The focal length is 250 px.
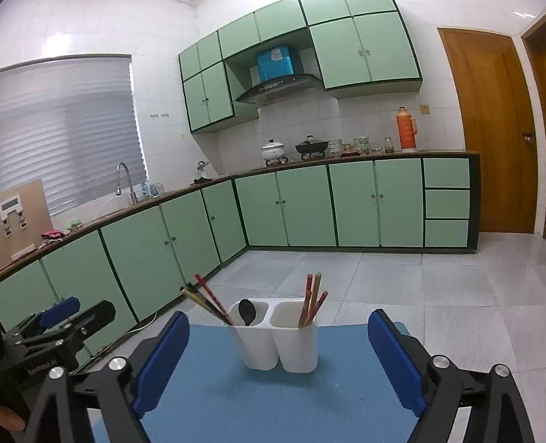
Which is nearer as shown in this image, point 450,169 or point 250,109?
point 450,169

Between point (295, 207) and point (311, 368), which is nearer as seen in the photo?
point (311, 368)

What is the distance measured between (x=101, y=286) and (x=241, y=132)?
221.4cm

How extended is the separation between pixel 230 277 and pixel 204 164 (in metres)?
1.285

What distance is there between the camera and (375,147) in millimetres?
2087

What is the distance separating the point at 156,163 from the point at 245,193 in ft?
3.113

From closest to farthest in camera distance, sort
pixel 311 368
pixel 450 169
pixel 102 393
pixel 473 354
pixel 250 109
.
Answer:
pixel 102 393, pixel 311 368, pixel 473 354, pixel 450 169, pixel 250 109

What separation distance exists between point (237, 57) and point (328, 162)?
1447 mm

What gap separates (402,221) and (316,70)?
5.509ft

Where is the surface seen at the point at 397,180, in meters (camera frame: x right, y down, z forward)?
(0.898, -0.319, 1.604)

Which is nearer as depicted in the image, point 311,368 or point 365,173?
point 311,368

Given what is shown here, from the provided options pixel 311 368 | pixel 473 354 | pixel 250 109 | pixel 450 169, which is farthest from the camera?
pixel 250 109

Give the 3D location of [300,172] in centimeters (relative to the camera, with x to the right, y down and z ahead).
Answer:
(21.9, -40.6, 197.0)

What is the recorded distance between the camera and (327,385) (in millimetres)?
332

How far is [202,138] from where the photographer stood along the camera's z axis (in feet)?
8.811

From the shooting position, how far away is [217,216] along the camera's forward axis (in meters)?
2.119

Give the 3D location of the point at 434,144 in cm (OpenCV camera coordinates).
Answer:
(145.5, -74.2, 179.1)

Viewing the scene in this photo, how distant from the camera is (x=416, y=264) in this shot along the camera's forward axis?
1.532m

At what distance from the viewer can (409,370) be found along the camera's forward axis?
0.070 m

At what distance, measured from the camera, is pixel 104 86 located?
158.2 centimetres

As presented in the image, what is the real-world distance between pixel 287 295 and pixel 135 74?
2.497 meters

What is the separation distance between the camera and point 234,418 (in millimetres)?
294

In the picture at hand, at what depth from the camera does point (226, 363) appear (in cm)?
42.4
